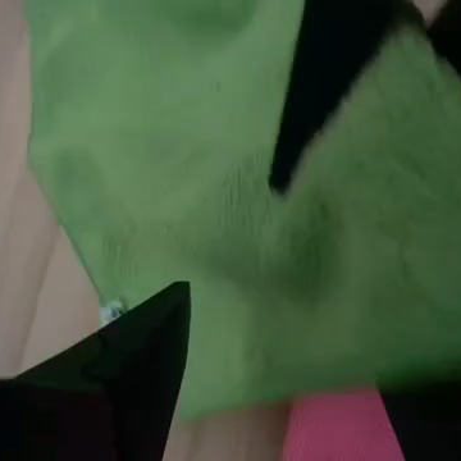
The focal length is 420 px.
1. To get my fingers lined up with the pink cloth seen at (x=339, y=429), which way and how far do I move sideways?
right 3 cm
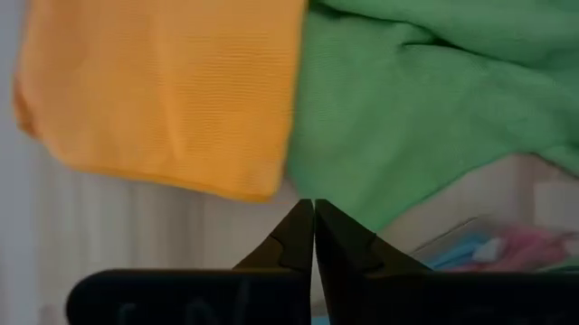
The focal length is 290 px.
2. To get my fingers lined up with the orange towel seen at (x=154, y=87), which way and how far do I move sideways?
left 9 cm
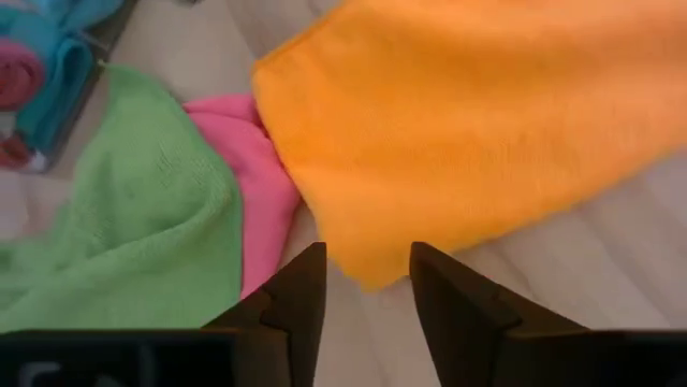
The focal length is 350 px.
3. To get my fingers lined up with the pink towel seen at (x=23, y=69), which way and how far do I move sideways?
left 24 cm
